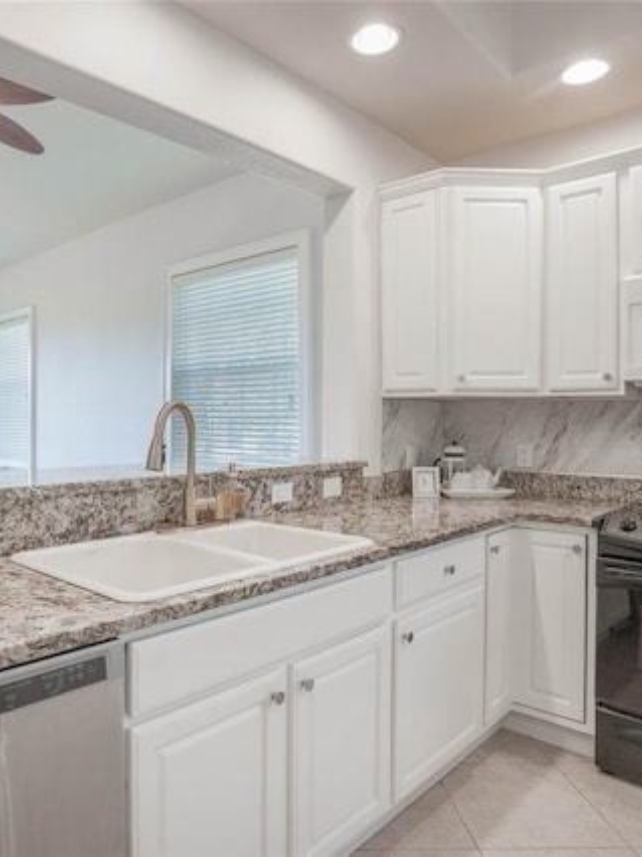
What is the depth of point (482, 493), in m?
2.88
